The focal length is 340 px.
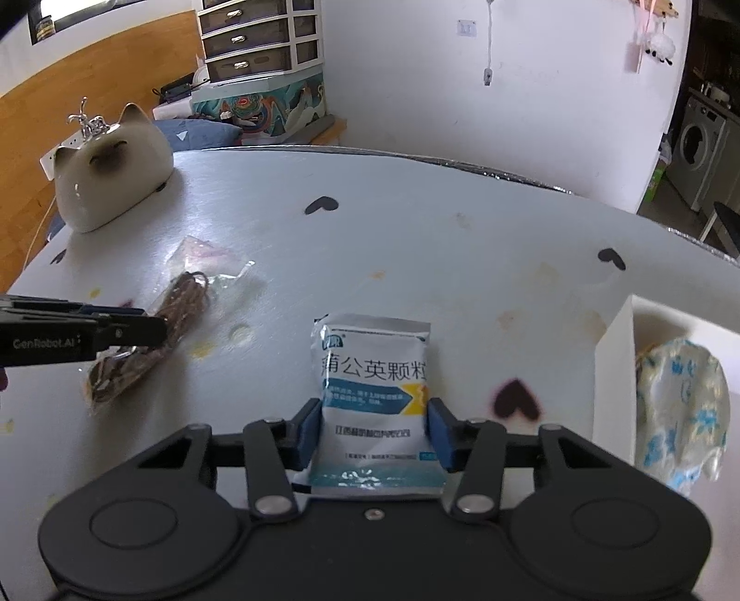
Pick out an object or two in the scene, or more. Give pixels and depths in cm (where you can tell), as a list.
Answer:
- crumpled blue-patterned packet (680,407)
- white box (615,370): 14.6 cm
- small silver ornament (88,123)
- white table (416,230): 26.4 cm
- white-and-blue sachet (374,393): 14.0 cm
- bag (183,306): 21.1 cm

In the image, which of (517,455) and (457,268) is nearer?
(517,455)

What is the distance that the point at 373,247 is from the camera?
0.831 feet

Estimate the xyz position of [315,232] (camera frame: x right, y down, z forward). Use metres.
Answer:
(-0.051, -0.071, 0.268)

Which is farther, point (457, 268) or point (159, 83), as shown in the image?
point (159, 83)

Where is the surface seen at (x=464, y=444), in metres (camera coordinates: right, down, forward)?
(0.025, 0.036, 0.096)

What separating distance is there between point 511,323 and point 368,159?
0.244 m

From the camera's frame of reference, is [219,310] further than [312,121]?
No

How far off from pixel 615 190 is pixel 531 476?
3.921ft

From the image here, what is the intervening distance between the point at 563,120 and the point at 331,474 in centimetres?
114.1

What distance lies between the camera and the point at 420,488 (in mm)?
120

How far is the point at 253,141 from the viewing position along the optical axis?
2.896 ft

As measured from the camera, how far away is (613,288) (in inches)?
8.70

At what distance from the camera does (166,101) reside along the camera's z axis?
0.872 metres

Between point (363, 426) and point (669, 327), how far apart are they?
7.07 inches

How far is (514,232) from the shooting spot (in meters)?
0.261

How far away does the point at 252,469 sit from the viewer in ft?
0.221

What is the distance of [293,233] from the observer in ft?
0.882
